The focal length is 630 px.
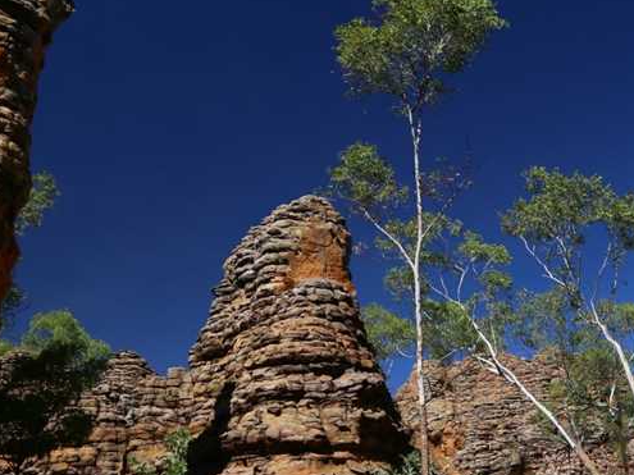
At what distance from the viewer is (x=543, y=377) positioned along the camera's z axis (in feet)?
111

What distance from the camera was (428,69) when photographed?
65.0ft

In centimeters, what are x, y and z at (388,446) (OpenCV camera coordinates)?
(188, 547, 1613)

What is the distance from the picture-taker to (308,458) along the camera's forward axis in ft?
48.7

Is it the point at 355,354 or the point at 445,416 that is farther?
the point at 445,416

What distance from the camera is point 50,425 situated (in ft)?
66.4

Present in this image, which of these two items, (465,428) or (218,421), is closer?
(218,421)

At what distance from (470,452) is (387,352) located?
27.8ft

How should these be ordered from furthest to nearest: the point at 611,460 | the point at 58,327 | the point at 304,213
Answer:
1. the point at 58,327
2. the point at 611,460
3. the point at 304,213

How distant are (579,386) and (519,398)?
4310 mm

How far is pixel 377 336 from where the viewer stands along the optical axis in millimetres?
36656

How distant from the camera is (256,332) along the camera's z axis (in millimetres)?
18245

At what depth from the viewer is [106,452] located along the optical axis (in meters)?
21.3

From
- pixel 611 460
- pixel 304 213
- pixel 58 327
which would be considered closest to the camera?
pixel 304 213

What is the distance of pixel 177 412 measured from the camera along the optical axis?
21417mm

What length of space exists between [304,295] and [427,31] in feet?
29.6

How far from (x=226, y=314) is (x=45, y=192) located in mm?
15615

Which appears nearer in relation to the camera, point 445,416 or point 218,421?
point 218,421

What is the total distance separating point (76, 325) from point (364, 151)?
30803 millimetres

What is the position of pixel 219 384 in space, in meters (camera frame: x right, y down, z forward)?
(-2.86, 4.46, 19.33)

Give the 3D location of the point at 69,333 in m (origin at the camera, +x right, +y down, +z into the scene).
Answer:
(-15.24, 6.13, 41.78)

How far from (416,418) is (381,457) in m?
17.6

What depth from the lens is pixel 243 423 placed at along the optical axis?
16.0 metres
